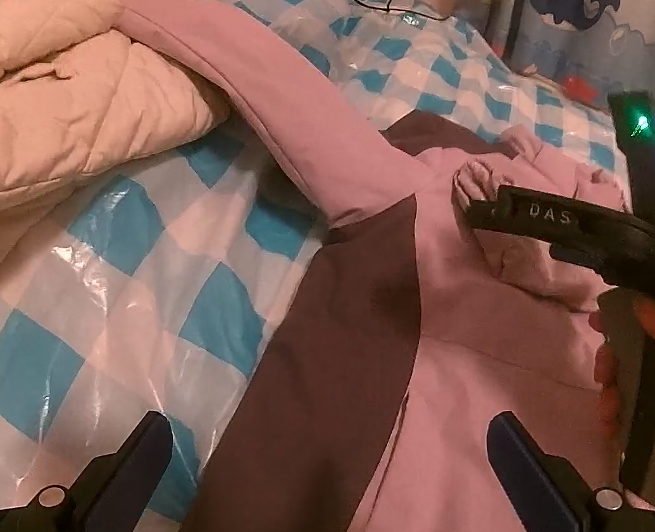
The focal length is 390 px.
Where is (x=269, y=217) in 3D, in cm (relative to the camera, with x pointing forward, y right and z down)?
(31.4, -4.6, -4.0)

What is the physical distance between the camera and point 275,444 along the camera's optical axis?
0.194 metres

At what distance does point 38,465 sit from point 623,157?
0.816m

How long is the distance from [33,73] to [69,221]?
100 mm

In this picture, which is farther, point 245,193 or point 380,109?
point 380,109

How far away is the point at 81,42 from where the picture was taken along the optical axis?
215 millimetres

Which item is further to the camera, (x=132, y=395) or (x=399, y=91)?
(x=399, y=91)

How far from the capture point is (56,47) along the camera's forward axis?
18.8 centimetres

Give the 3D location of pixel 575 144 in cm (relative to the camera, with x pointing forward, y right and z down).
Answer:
(52.3, 40.0, -20.9)

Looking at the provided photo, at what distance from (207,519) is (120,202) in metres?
0.193

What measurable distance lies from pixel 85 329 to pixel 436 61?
0.607m

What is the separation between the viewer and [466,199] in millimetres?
335

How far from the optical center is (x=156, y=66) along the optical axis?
0.251 meters

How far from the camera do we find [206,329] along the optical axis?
0.225 meters

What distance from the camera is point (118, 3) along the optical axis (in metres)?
0.228

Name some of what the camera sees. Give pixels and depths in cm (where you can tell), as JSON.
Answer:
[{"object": "large pink jacket", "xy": [488, 413]}, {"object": "hood", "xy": [526, 248], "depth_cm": 28.5}, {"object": "bed cover", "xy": [89, 337], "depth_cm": 18.4}]

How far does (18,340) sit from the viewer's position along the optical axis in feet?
0.524

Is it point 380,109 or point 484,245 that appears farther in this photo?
point 380,109
